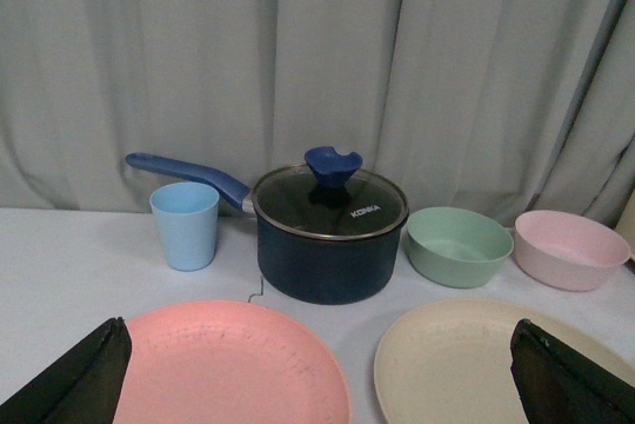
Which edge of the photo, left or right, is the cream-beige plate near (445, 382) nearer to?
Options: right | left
right
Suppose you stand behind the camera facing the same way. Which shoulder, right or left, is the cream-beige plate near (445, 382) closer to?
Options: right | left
right
